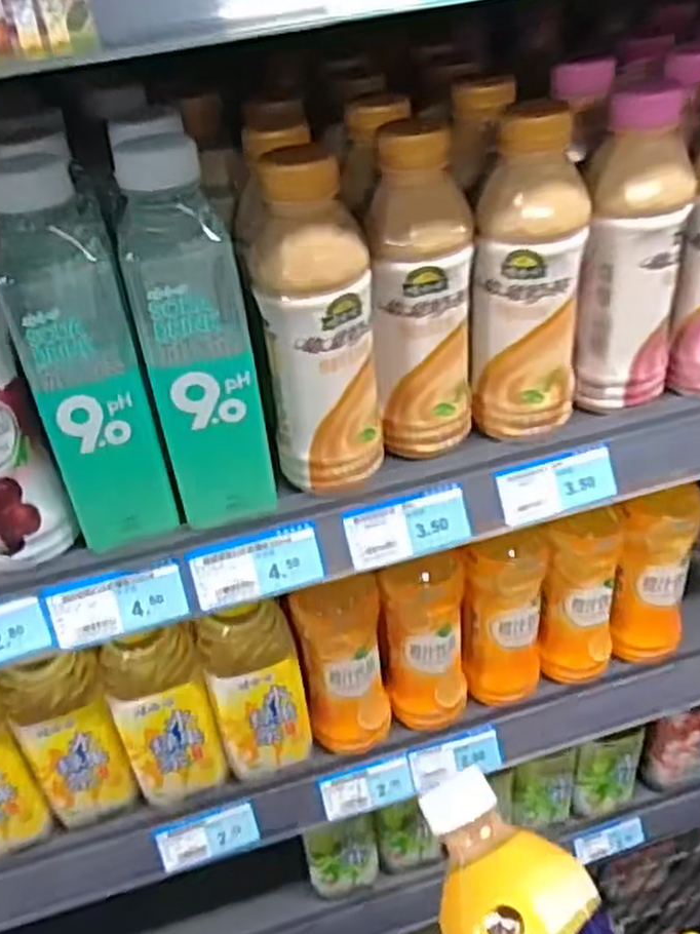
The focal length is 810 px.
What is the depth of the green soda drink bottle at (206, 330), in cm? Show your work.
Opposite edges: (144, 135), (238, 520)
True size ≈ 21.6 cm
Size in the image = √((238 − 144)² + (520 − 135)²) = 396 px
Depth = focal length × true size ÷ size in the image = 810 × 21.6 ÷ 396 = 44.2 cm
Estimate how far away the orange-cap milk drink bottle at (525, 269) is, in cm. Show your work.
Opposite edges: (539, 99), (530, 436)
True size ≈ 19.9 cm
Size in the image = √((539 − 530)² + (436 − 99)²) = 337 px
Depth = focal length × true size ÷ size in the image = 810 × 19.9 ÷ 337 = 47.8 cm
